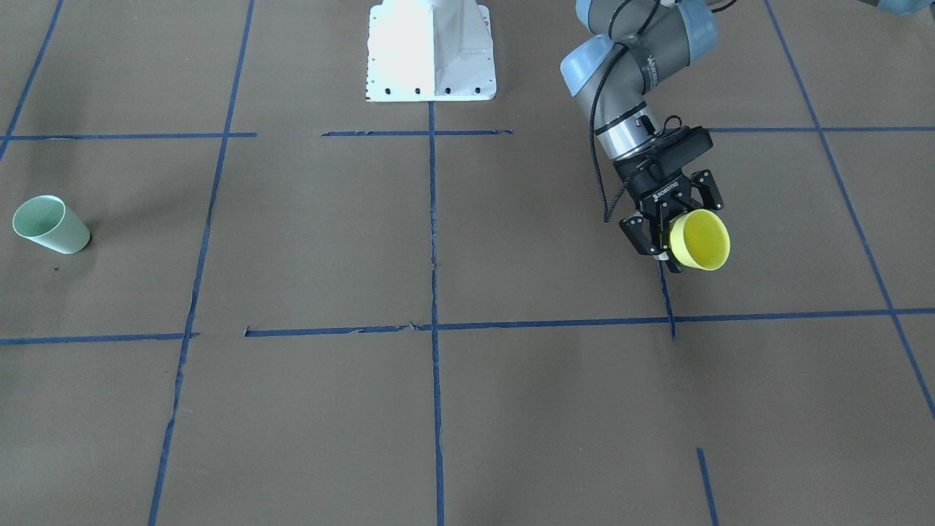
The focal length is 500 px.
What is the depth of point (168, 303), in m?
0.835
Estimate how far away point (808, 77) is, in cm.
110.7
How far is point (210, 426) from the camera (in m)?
0.758
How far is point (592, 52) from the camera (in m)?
0.635
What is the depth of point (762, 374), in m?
0.821
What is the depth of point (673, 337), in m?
0.845
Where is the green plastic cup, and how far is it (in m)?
(44, 219), 0.833 m
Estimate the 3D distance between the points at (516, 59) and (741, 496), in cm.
90.8
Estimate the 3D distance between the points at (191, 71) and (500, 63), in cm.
63.4
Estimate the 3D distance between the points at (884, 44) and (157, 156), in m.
1.581
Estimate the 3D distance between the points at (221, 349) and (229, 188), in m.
0.305
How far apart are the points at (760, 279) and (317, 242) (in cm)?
78.6
